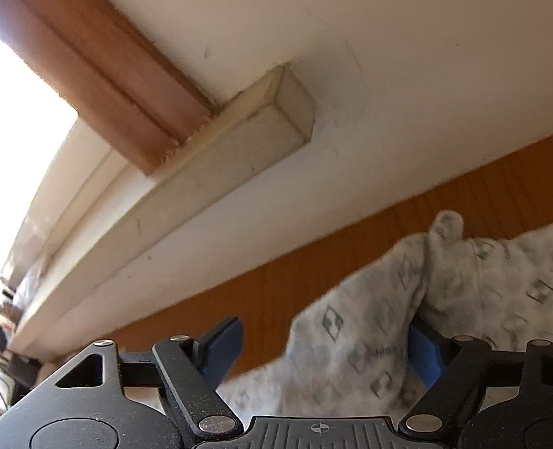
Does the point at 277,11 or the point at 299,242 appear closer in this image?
the point at 277,11

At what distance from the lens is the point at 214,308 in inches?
11.01

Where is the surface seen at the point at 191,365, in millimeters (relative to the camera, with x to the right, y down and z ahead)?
(-22, 35, 81)

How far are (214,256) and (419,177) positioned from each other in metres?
0.164

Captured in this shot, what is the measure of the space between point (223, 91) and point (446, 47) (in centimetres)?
11.1

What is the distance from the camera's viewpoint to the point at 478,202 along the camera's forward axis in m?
0.164

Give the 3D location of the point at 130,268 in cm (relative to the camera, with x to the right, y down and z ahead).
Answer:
(-13.7, 3.9, 30.6)

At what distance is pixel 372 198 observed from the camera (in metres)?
0.212

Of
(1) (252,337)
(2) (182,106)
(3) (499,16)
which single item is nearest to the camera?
(3) (499,16)

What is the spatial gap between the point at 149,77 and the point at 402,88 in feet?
0.418

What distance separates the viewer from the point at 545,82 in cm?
13.5

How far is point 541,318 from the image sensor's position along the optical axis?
0.099m

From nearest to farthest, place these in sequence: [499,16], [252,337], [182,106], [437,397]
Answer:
[437,397]
[499,16]
[182,106]
[252,337]

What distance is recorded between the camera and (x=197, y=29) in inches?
5.75

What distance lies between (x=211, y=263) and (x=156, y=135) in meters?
0.127

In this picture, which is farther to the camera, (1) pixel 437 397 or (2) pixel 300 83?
(2) pixel 300 83

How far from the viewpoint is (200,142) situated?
0.163 metres

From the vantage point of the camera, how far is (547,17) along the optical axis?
110mm

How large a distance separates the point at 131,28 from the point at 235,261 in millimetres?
187

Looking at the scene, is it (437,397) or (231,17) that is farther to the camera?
(231,17)

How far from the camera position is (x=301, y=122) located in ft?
0.495

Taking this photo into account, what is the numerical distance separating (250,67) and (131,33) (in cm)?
6.3

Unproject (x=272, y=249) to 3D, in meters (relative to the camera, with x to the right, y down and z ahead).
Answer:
(-0.003, 0.018, 0.259)
